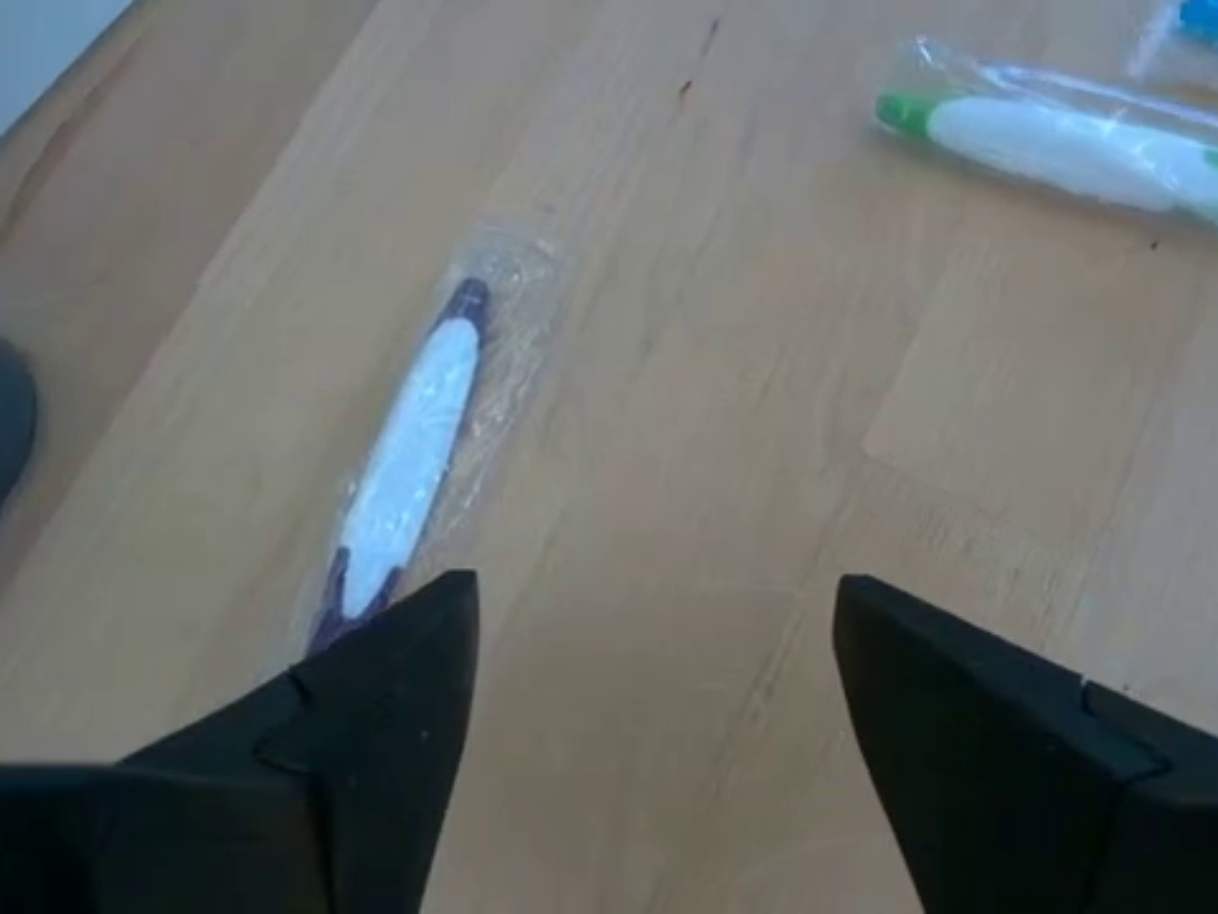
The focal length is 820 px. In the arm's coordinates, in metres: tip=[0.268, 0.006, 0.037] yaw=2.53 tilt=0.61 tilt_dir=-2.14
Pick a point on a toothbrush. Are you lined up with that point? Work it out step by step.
Toothbrush: at (1110, 161)
Where the gripper would land if lowered vertically: (639, 631)
Error right in the picture ≈ 0.098 m
Error up in the picture ≈ 0.095 m
Picture right, in the arm's axes = (cos(yaw), sin(yaw)) = (cos(2.53), sin(2.53)) = (-0.819, 0.574)
Picture up, in the arm's axes = (-sin(yaw), cos(yaw)) = (-0.574, -0.819)
Move = error right × picture right + error up × picture up = 0.098 × (-0.819, 0.574) + 0.095 × (-0.574, -0.819) = (-0.135, -0.022) m
Goal = tip + move = (0.268, 0.006) + (-0.135, -0.022) = (0.133, -0.016) m
Length of the move = √((-0.135)² + (-0.022)²) = 0.137 m
Lined up (within 0.02 m)? 0.137 ≥ 0.02, so no
